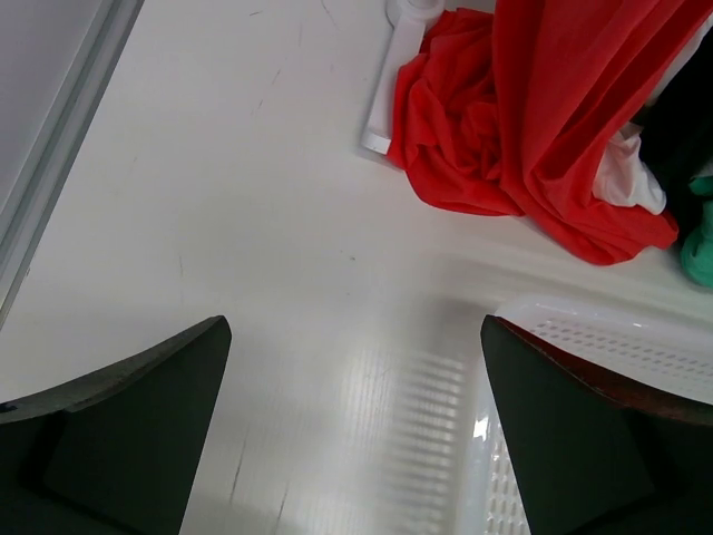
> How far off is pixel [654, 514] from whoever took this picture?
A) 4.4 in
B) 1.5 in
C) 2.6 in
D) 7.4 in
C
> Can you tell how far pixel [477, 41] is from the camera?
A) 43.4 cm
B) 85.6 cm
A
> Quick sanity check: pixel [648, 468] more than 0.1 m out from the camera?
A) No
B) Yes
A
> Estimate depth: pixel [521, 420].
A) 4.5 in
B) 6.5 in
A
